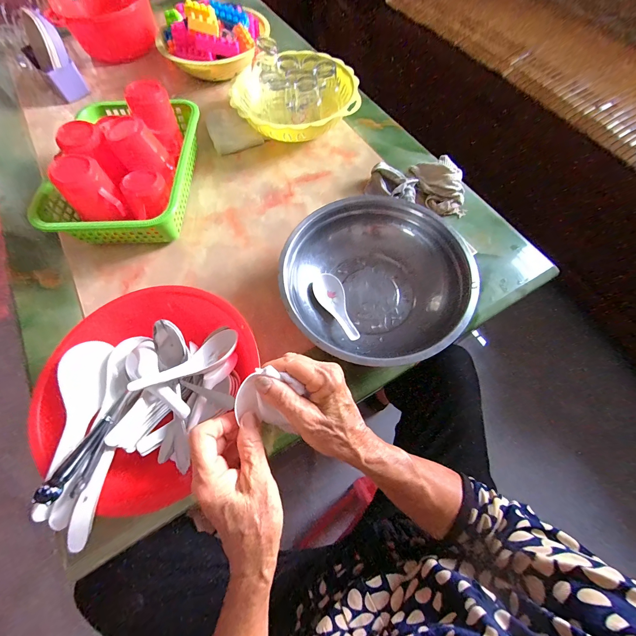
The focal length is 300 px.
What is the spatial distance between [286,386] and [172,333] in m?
0.19

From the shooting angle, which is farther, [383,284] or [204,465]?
[383,284]

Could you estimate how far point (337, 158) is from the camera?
590mm

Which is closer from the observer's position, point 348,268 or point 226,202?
point 348,268

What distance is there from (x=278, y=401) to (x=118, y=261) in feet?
1.41

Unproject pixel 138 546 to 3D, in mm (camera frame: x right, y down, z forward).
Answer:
(-237, 302, 392)

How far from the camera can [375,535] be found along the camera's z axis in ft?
1.24

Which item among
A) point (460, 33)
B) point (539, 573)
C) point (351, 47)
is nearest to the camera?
point (539, 573)

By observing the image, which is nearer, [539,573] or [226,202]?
[539,573]

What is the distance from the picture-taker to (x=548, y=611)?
20.2cm

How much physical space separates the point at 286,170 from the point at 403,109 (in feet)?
2.82

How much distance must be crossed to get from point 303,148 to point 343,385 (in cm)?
52.1

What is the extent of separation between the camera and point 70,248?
1.673 feet

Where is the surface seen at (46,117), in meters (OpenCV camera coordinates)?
(-0.626, -0.462, 0.683)

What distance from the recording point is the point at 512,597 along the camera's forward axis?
0.23m

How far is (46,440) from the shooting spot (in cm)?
31.6

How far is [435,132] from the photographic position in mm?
1094

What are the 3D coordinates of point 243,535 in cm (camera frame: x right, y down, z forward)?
(-5.5, 15.9, 21.6)

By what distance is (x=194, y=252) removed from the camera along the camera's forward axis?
0.51 metres

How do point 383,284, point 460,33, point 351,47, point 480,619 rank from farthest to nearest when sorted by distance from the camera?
point 351,47, point 460,33, point 383,284, point 480,619

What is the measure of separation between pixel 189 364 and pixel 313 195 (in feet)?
1.20

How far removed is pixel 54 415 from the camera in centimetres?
33.1

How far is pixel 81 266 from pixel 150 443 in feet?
1.14
